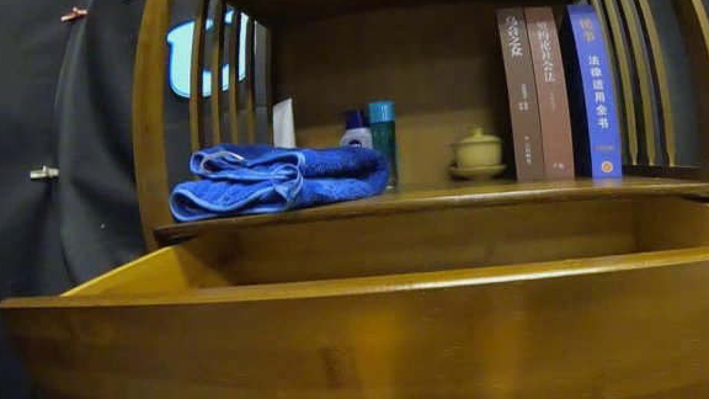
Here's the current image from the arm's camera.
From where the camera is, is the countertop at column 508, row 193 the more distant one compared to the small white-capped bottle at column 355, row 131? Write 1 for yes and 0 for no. 0
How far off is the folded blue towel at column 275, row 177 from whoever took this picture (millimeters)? Close to 350mm.
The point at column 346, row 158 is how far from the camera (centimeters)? Somewhere near 40.5cm.
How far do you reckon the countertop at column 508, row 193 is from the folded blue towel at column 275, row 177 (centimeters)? roughly 19.5cm
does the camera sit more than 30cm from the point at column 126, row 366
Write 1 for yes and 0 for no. 0
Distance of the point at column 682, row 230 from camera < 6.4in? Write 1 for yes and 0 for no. 0
